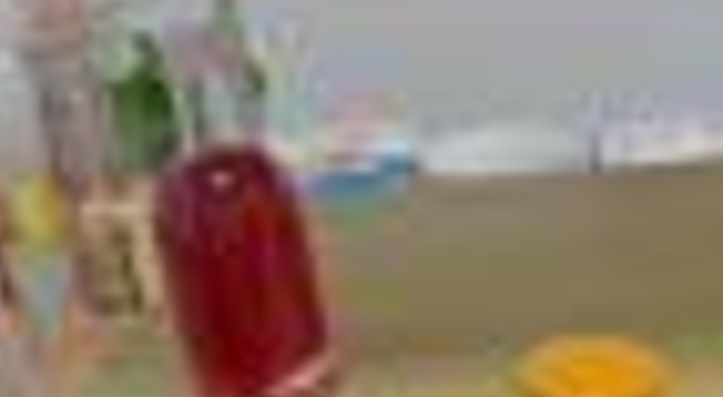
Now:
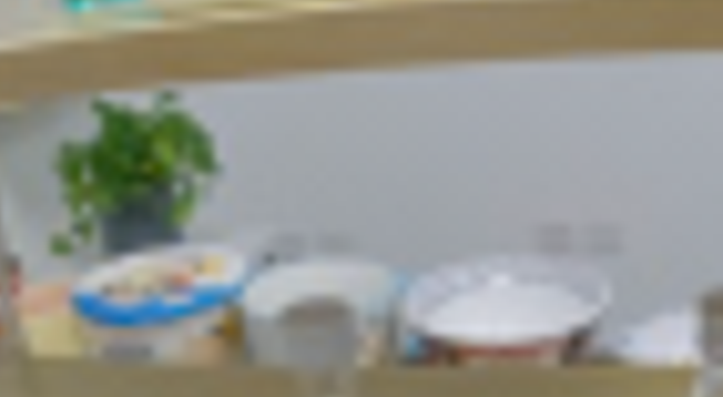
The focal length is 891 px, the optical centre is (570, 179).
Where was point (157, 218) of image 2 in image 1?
hidden
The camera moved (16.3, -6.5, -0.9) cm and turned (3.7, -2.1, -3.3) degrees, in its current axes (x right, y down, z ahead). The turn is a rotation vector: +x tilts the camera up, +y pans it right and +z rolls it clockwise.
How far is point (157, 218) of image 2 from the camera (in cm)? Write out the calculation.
Match in image 1: hidden, so can't triangulate
Depth by eye ≈ 138.3 cm
